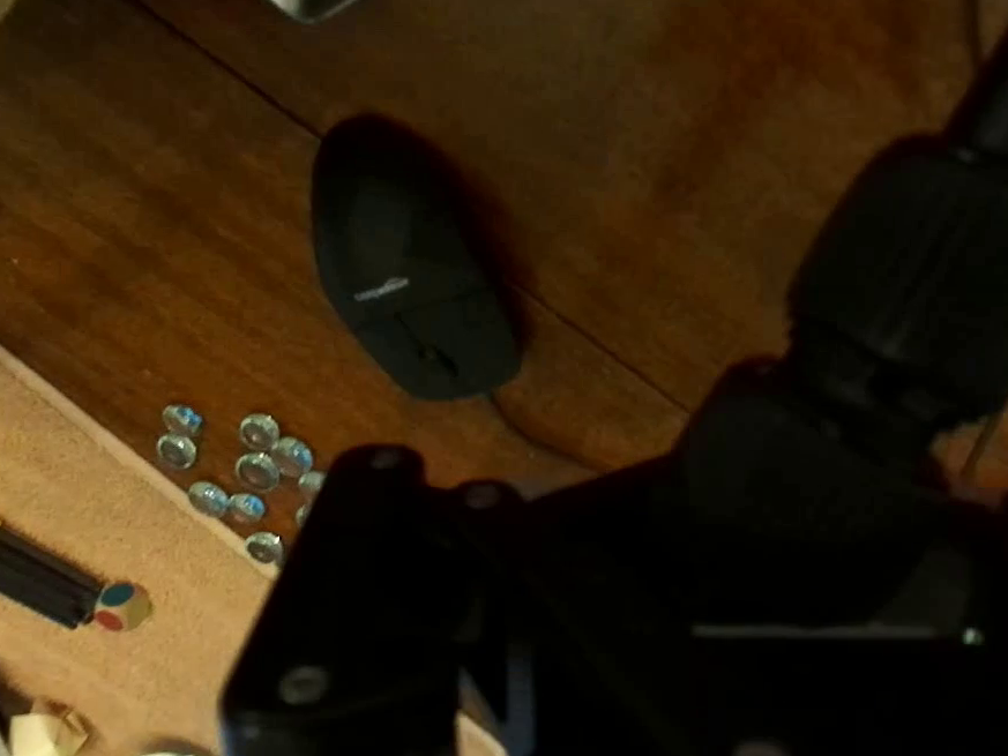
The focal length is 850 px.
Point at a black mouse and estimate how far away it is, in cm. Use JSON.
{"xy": [415, 269], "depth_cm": 27.7}
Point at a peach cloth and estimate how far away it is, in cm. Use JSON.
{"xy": [35, 465], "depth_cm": 42.2}
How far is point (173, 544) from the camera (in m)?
0.430
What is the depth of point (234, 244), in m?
0.328
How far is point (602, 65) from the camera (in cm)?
25.8
